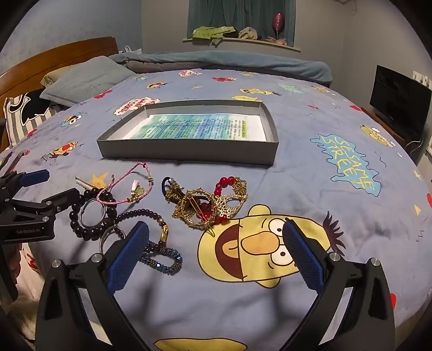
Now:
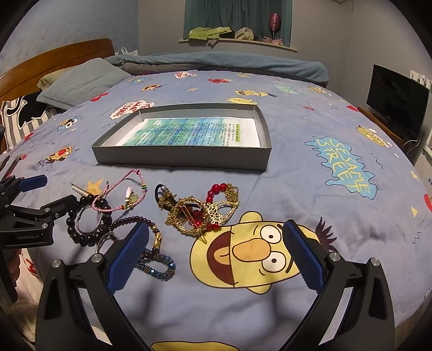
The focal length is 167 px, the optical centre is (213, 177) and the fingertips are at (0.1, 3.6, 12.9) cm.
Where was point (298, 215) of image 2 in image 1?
[306, 209]
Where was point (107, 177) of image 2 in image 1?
[113, 171]
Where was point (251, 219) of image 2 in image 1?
[259, 212]
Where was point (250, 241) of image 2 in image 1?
[258, 234]
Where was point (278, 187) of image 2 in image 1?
[285, 181]
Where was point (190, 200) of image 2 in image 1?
[199, 192]
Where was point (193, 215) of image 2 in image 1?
[202, 207]
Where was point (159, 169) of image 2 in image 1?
[165, 162]
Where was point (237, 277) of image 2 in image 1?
[246, 271]
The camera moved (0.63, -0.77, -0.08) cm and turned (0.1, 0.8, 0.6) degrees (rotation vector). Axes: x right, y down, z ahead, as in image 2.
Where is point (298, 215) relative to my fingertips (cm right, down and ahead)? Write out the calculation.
In image 1: (306, 209)
Lens distortion: too large to triangulate
Depth by eye ≈ 16.0 cm
Right of the camera ≈ 9.3 cm
Down from the camera ≈ 4.2 cm
From the fingertips = (right, down, depth) - fingertips = (9.3, 4.2, 16.0) - (0.1, 3.6, 12.9) = (9.2, 0.6, 3.1) cm
Would the fingertips close on that exact spot? no
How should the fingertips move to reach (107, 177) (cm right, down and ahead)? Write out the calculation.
In image 1: (113, 171)
Lens distortion: too large to triangulate
Depth by eye ≈ 22.5 cm
Right of the camera ≈ -16.7 cm
Down from the camera ≈ 0.1 cm
From the fingertips = (right, down, depth) - fingertips = (-16.7, 0.1, 22.5) - (0.1, 3.6, 12.9) = (-16.8, -3.5, 9.6) cm
Would the fingertips close on that exact spot? no
